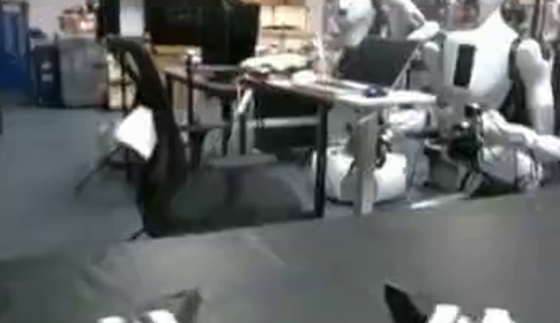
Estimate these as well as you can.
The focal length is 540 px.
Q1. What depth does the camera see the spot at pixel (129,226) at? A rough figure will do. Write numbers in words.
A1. two hundred eighty centimetres

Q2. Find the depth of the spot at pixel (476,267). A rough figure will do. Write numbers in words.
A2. fifty-six centimetres

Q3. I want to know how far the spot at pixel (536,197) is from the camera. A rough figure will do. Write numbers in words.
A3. seventy-seven centimetres

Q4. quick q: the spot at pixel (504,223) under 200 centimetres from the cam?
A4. yes

